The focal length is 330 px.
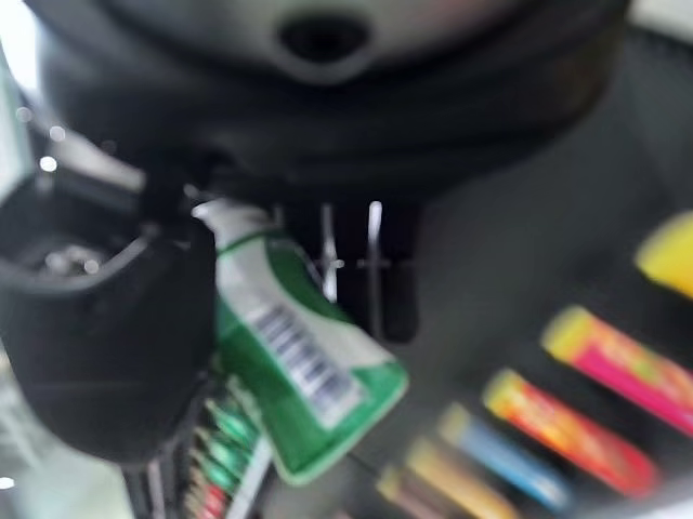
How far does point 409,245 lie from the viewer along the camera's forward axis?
0.386ft

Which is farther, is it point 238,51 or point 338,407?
point 338,407

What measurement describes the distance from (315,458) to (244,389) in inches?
1.00

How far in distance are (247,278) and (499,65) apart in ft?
0.241

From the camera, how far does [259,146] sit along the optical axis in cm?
6.1

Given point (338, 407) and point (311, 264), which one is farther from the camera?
point (311, 264)

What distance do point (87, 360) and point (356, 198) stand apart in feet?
0.209

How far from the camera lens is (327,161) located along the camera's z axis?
66 millimetres

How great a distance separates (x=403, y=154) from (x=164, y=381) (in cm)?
7.1

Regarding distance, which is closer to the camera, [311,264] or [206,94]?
[206,94]

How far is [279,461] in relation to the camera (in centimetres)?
7.9

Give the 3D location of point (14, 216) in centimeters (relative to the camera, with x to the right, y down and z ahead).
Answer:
(-7.3, -1.2, 7.1)

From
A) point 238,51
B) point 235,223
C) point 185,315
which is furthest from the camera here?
point 235,223

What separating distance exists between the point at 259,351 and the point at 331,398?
22 mm

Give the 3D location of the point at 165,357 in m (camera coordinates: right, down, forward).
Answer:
(-0.038, 0.018, 0.069)

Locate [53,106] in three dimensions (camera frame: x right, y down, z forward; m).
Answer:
(-0.048, -0.027, 0.053)

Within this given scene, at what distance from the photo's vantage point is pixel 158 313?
0.063m

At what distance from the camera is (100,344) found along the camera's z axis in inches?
2.40

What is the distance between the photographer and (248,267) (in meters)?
0.091

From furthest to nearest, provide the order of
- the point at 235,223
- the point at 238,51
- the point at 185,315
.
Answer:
1. the point at 235,223
2. the point at 185,315
3. the point at 238,51

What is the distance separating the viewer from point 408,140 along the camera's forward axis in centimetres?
6.3

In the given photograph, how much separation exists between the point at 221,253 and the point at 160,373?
0.034 m

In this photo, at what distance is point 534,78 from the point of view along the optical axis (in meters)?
0.055
